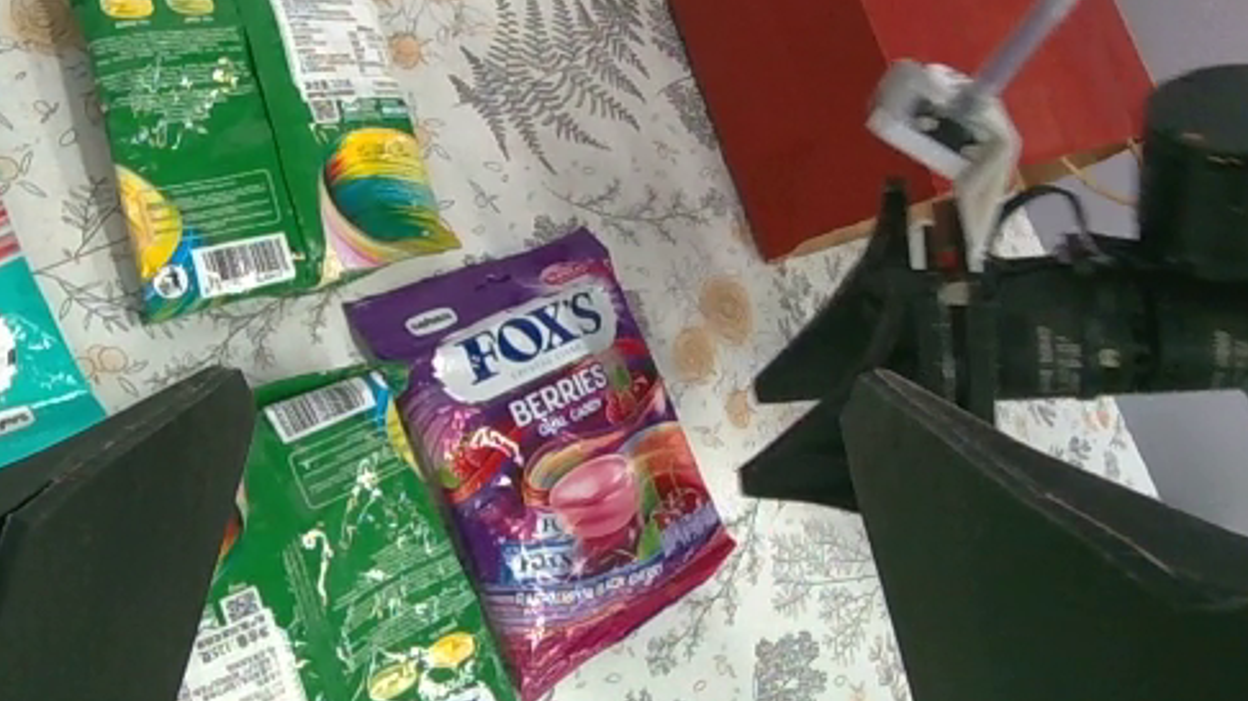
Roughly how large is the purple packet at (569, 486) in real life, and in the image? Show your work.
Physical size: about 17.1 cm
Opposite edges: (469, 267), (634, 627)
Size in the image = sqrt((634 - 469)^2 + (627 - 267)^2) = 396 px
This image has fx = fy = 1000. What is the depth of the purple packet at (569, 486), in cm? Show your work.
Distance = focal length * physical size / size in the image = 1000 * 17.1 / 396 = 43.2 cm
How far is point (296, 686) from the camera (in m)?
0.322
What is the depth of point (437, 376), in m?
0.408
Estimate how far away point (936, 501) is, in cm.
11.6
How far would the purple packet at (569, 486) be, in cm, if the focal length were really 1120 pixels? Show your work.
Distance = focal length * physical size / size in the image = 1120 * 17.1 / 396 = 48.4 cm
